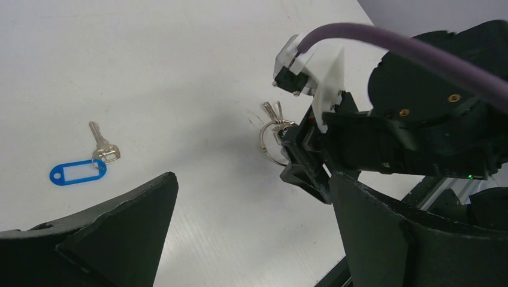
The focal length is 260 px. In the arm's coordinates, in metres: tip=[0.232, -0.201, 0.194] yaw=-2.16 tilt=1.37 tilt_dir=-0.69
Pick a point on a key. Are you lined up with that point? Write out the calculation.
Key: at (106, 152)
Going straight down, the gripper lands at: (187, 226)
Offset right in the picture: about -0.097 m
Offset up in the picture: about 0.070 m
Picture right, in the arm's axes = (cos(yaw), sin(yaw)) = (cos(-2.16), sin(-2.16)) = (-0.556, -0.831)
Picture up, in the arm's axes = (-sin(yaw), cos(yaw)) = (0.831, -0.556)
Move = offset right * picture right + offset up * picture up = -0.097 * (-0.556, -0.831) + 0.070 * (0.831, -0.556) = (0.112, 0.042) m
New position = tip + move = (0.232, -0.201) + (0.112, 0.042) = (0.344, -0.159) m
Distance to move = sqrt(0.112^2 + 0.042^2) = 0.120 m
Lined up (within 0.02 m)? 0.120 >= 0.02, so no
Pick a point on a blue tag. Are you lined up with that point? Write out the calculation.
Blue tag: at (62, 168)
Going straight down, the gripper lands at: (187, 226)
Offset right in the picture: about -0.132 m
Offset up in the picture: about 0.044 m
Picture right, in the arm's axes = (cos(yaw), sin(yaw)) = (cos(-2.16), sin(-2.16)) = (-0.556, -0.831)
Picture up, in the arm's axes = (-sin(yaw), cos(yaw)) = (0.831, -0.556)
Move = offset right * picture right + offset up * picture up = -0.132 * (-0.556, -0.831) + 0.044 * (0.831, -0.556) = (0.110, 0.085) m
New position = tip + move = (0.232, -0.201) + (0.110, 0.085) = (0.342, -0.116) m
Distance to move = sqrt(0.110^2 + 0.085^2) = 0.139 m
Lined up (within 0.02 m)? 0.139 >= 0.02, so no
